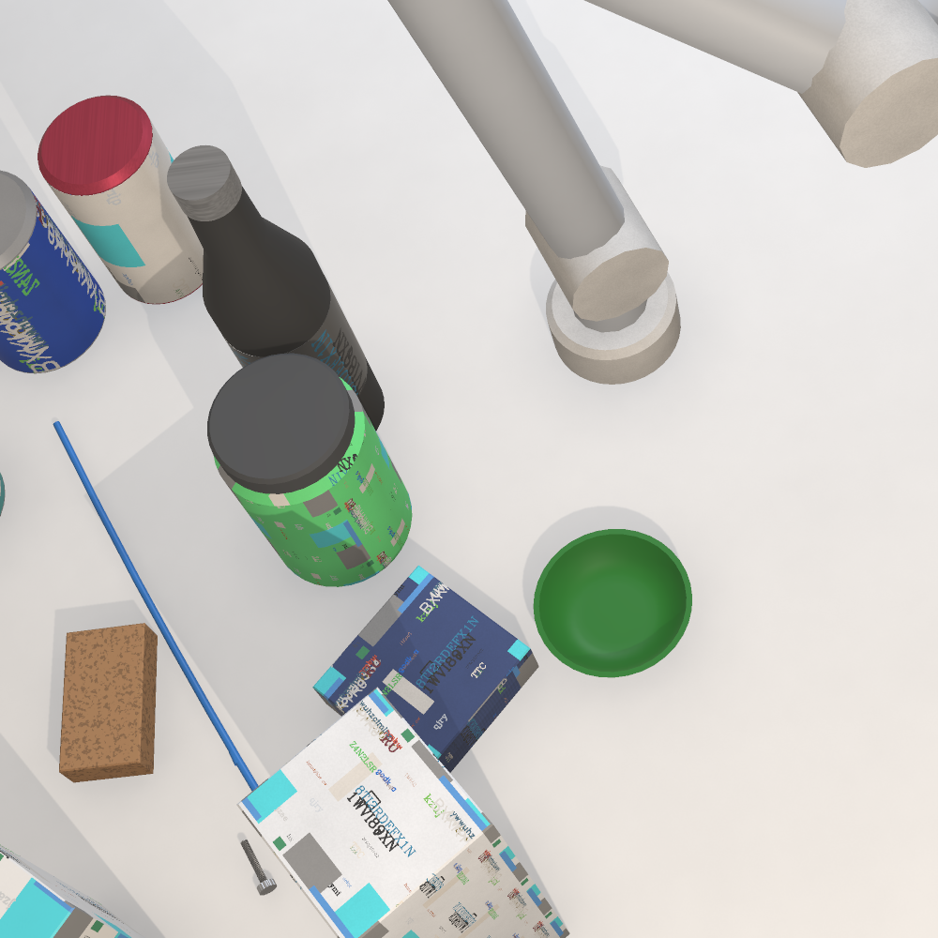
> What's the grasp width for the box @ [109, 703]? Report lengths in centimeters.
4.8 cm
> How much length does the box @ [109, 703] have? Report lengths in centimeters.
8.0 cm
> Say the depth of the box @ [109, 703]. Report lengths in centimeters.
93.1 cm
